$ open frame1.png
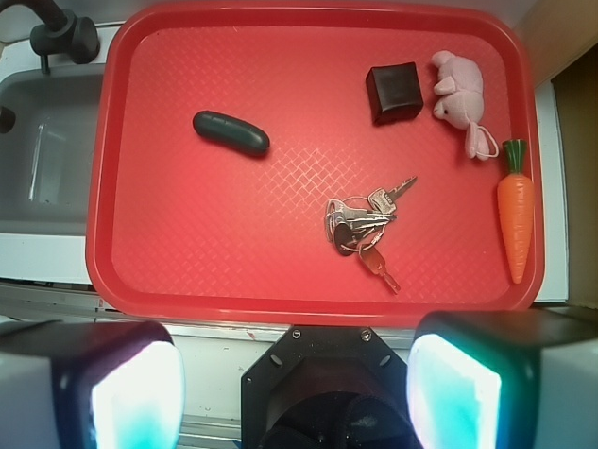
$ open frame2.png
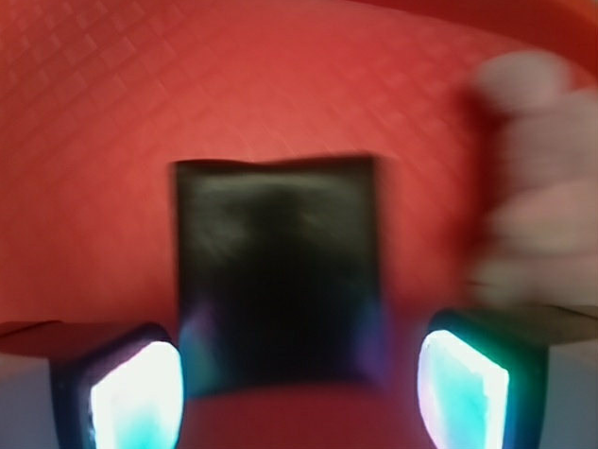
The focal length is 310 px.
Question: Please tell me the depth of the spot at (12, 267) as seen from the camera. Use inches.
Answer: 3.3 in

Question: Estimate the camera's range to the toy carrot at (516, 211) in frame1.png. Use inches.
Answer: 10.6 in

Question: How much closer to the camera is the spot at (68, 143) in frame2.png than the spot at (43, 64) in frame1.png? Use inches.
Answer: 8.6 in

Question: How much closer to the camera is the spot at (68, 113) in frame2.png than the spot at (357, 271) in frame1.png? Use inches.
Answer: 7.7 in

